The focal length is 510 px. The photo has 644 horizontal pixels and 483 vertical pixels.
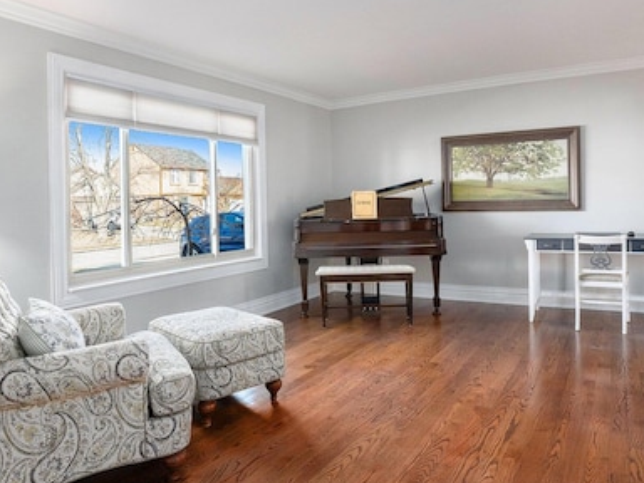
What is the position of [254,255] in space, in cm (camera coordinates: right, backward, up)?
(-70, -548, -14)

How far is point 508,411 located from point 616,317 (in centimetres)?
264

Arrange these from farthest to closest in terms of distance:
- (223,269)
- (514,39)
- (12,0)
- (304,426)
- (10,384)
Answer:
(223,269) → (514,39) → (12,0) → (304,426) → (10,384)

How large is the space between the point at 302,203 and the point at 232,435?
3.67 metres

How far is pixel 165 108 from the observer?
174 inches

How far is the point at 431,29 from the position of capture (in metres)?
3.75

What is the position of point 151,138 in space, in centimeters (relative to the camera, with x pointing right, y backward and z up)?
(-145, -444, 90)

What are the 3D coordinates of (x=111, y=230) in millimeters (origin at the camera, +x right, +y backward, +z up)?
(-1656, -4184, 99)

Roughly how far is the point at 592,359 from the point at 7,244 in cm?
400

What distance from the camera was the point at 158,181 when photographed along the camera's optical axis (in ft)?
14.9

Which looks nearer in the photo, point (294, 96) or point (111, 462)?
point (111, 462)

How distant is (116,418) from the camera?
2140mm

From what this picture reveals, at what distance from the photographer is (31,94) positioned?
348 cm

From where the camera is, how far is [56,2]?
3.30 m

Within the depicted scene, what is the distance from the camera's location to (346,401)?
3026mm

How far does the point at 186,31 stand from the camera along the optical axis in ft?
12.5

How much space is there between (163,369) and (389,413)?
1230 millimetres

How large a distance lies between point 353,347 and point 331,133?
3.28m

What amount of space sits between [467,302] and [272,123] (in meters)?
2.92

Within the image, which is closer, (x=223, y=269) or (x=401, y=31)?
(x=401, y=31)

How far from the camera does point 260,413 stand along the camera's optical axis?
2.93 m

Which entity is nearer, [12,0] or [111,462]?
[111,462]

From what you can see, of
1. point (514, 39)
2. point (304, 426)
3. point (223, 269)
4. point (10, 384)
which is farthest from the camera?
point (223, 269)
